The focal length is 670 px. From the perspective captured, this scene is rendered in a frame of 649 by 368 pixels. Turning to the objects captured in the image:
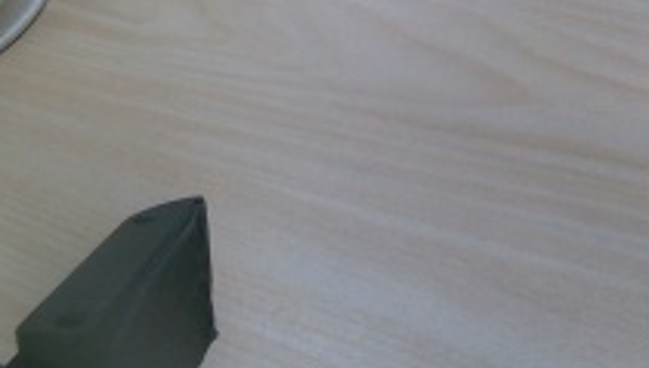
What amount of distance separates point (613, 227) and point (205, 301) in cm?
9.9

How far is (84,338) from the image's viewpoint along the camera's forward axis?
68 mm

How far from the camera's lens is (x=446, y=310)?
14.8cm

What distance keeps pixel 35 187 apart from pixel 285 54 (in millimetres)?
80

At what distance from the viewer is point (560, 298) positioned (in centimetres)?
14.4

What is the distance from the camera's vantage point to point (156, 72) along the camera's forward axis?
21.0 cm

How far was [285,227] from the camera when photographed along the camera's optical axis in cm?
16.9

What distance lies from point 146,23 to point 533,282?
151 millimetres

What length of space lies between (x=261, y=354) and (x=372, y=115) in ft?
0.234

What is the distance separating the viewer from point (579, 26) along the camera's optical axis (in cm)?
19.0

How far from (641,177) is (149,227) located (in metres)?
0.120

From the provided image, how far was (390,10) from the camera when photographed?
8.19 inches

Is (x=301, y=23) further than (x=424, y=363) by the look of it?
Yes

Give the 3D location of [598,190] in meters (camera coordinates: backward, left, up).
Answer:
(-0.158, -0.066, -0.002)

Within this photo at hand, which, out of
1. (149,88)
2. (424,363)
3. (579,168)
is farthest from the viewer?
(149,88)

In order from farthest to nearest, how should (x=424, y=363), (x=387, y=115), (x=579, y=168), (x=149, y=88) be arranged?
1. (x=149, y=88)
2. (x=387, y=115)
3. (x=579, y=168)
4. (x=424, y=363)

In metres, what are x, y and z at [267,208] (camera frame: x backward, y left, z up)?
(-0.173, 0.014, -0.006)

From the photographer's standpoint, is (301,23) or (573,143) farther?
(301,23)

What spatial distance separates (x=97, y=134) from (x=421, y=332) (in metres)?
0.112

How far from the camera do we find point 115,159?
0.634 feet

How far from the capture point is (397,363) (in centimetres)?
14.3

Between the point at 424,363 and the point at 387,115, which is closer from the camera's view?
the point at 424,363

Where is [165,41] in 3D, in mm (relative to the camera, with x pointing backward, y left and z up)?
(-219, 50, 45)
